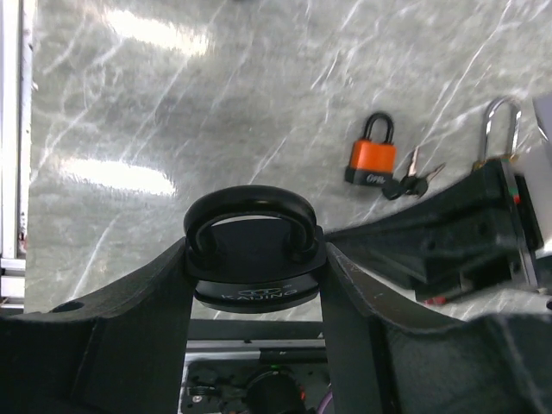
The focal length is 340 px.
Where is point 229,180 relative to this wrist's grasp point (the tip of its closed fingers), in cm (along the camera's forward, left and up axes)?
(16.2, 3.6, 4.4)

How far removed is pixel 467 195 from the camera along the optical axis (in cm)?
19.9

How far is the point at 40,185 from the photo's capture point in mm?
267

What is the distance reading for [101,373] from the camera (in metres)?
0.06

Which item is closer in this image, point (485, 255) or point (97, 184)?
point (485, 255)

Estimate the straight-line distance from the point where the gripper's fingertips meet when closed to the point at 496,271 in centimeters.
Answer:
15.0

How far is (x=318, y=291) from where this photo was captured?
138 millimetres

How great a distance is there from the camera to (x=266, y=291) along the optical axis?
126 millimetres

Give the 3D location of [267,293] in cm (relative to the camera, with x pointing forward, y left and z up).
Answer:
(12.8, 0.3, -3.2)

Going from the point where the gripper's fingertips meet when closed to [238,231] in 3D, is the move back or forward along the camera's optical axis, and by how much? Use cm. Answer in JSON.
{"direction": "back", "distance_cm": 2.1}

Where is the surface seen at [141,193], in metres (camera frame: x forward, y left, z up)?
(0.292, 0.115, 0.013)

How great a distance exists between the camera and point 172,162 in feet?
0.95

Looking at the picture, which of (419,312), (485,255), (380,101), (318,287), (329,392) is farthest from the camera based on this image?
(329,392)

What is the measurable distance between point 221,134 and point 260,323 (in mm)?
215

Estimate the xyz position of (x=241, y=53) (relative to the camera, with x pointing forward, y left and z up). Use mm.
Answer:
(276, 28, 128)

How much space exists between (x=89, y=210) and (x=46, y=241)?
4.5 centimetres

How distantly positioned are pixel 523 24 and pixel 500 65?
4.2cm

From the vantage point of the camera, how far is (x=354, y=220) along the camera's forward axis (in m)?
0.37

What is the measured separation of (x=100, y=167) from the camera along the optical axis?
0.28 m

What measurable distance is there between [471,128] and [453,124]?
0.090 feet

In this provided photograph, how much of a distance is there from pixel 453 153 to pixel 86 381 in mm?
403

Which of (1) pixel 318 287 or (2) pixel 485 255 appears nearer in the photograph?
(1) pixel 318 287

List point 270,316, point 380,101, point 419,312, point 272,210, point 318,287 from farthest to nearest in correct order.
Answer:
point 270,316 > point 380,101 > point 318,287 > point 272,210 > point 419,312

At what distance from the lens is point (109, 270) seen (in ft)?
1.01

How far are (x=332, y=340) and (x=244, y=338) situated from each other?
0.967ft

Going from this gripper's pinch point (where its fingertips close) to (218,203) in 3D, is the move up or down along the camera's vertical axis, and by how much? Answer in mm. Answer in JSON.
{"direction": "up", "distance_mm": 19}

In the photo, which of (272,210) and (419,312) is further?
(272,210)
